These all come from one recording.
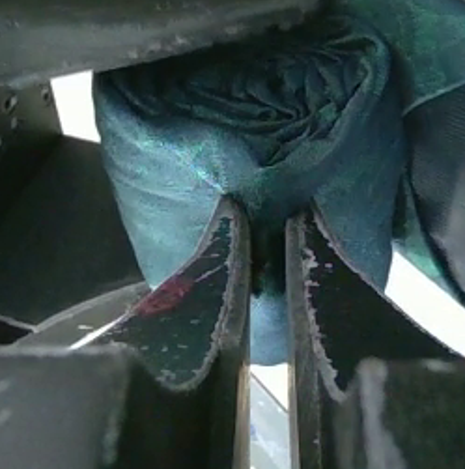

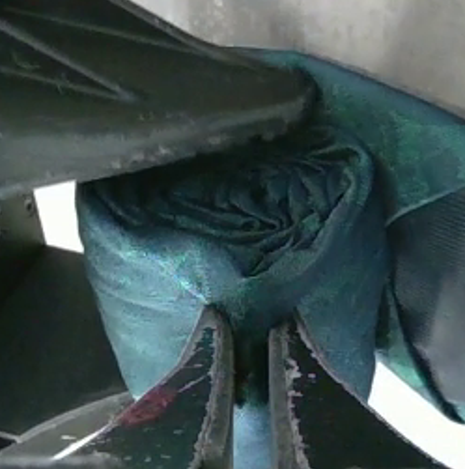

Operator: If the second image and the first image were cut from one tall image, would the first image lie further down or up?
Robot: down
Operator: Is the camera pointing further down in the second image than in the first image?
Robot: no
